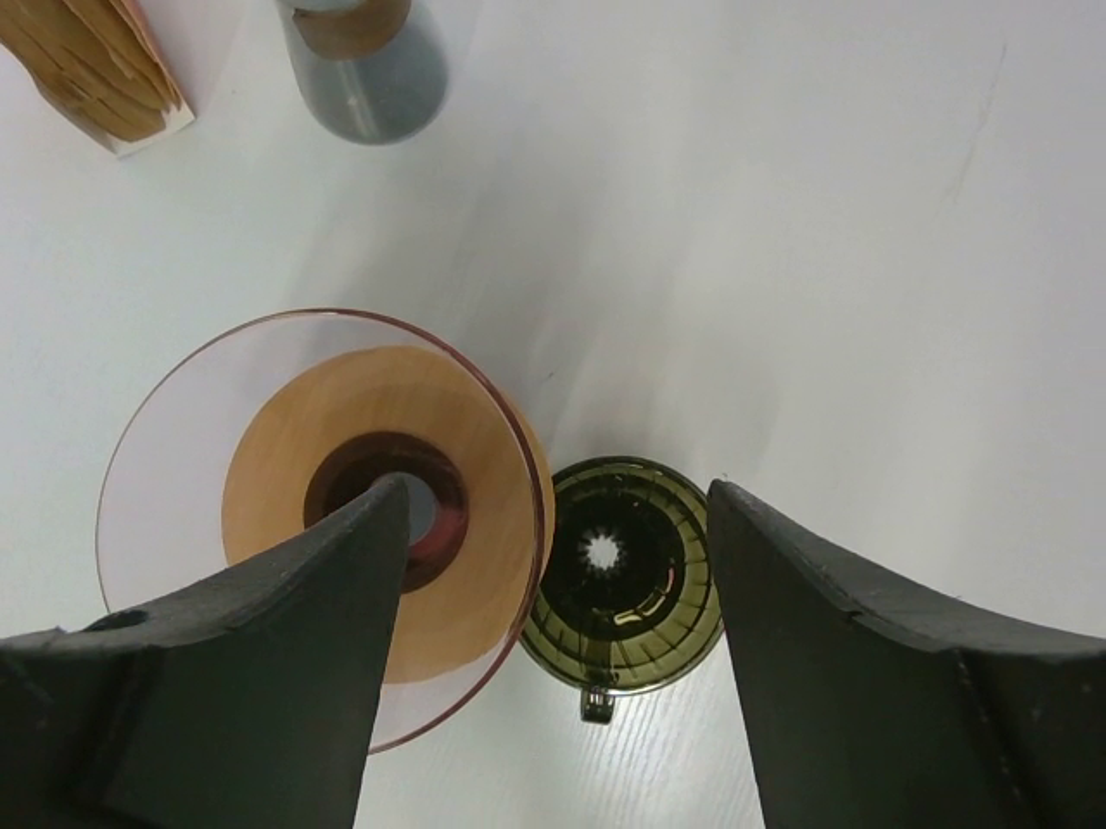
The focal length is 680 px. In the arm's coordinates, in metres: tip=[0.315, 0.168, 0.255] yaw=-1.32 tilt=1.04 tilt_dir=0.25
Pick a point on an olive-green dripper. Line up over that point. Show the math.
Olive-green dripper: pixel (619, 579)
Going straight down, the gripper lands at: (558, 505)
Offset right in the image ≈ 0.032 m
Offset up in the image ≈ -0.037 m
Image right, in the arm's axes = (cos(yaw), sin(yaw)) = (cos(-1.32), sin(-1.32)) = (0.248, -0.969)
Image up, in the arm's axes = (-sin(yaw), cos(yaw)) = (0.969, 0.248)
Move = offset right · image right + offset up · image up = 0.032 · (0.248, -0.969) + (-0.037) · (0.969, 0.248) = (-0.028, -0.040) m
New position = tip + move = (0.315, 0.168) + (-0.028, -0.040) = (0.287, 0.128) m
Distance to move = √((-0.028)² + (-0.040)²) = 0.049 m
Lined up before the move (within 0.02 m)? 0.049 ≥ 0.02, so no
